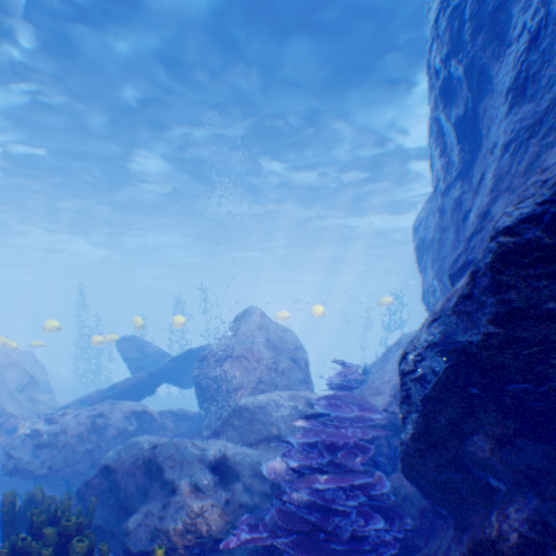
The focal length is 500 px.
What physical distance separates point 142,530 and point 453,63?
7.93m

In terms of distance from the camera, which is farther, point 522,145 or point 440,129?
point 440,129

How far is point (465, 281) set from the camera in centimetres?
385

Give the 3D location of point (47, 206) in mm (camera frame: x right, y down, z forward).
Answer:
(-14800, -4374, 32153)

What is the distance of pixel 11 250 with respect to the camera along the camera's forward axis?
156ft

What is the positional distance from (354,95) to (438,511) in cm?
1580

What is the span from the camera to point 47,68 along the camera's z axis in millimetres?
16550

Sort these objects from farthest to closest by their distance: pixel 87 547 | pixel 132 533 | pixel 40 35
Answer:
pixel 40 35 > pixel 132 533 > pixel 87 547

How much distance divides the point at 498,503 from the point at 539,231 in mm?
2189

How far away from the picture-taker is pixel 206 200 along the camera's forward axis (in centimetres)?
3028

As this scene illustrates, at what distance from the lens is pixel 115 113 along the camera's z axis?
19570mm

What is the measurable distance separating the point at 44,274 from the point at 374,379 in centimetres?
6174

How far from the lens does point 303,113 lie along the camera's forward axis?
1951 centimetres

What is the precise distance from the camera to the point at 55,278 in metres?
67.5

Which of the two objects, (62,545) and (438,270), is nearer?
(62,545)

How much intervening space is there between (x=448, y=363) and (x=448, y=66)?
19.6ft

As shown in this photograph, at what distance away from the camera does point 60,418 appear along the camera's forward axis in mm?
10975

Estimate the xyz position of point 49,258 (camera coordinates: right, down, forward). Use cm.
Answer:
(-2385, -179, 5142)

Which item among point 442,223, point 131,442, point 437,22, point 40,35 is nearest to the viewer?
point 131,442

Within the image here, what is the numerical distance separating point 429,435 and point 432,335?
3.11 feet

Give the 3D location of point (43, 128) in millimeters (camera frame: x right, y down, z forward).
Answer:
(-9574, -5907, 20817)

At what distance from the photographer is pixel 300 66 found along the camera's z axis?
16.5m

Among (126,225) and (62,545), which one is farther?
(126,225)
